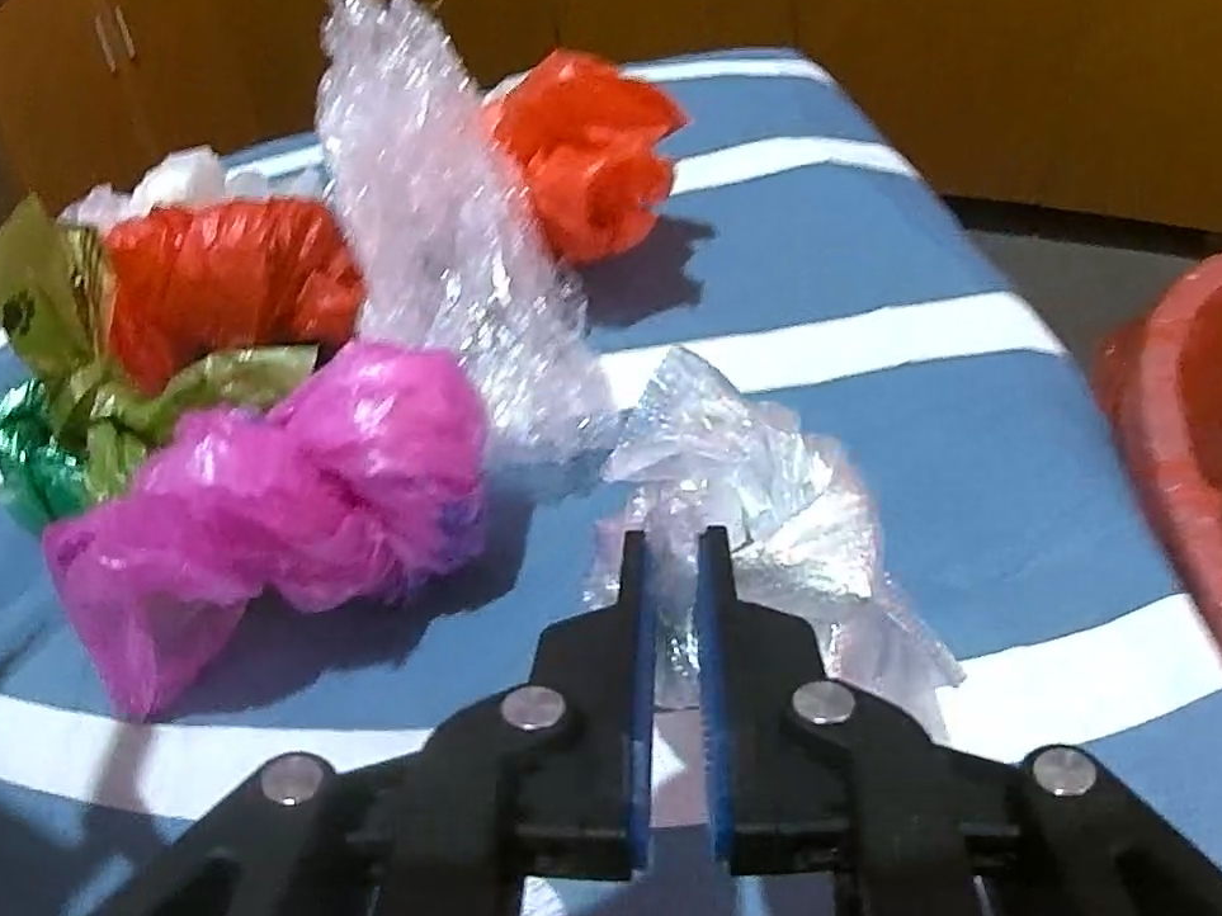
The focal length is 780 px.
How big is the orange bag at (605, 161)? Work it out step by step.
Actual size ≈ 7.5 cm
Edge pixels: (549, 52), (645, 238)
Size in the image = √((645 - 549)² + (238 - 52)²) = 209 px
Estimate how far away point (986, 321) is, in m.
0.254
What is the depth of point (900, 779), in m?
0.066
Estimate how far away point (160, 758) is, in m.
0.156
